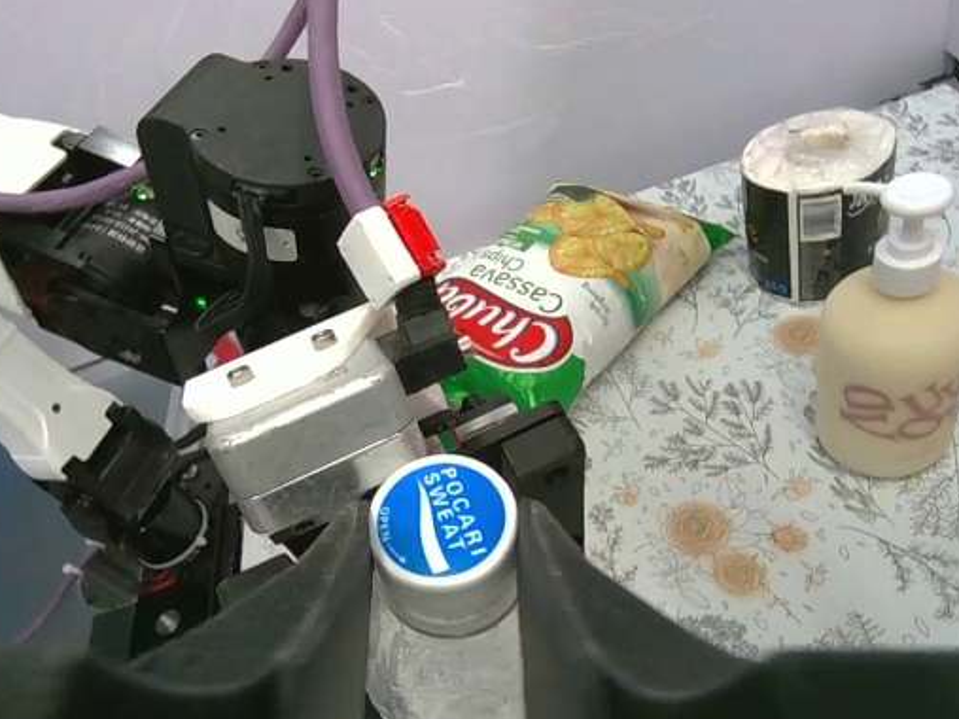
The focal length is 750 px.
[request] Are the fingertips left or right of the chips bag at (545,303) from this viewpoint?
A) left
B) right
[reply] A
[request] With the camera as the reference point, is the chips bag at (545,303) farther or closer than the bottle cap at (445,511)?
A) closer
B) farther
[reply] B
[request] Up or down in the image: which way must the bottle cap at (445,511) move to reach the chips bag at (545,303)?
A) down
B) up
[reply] B
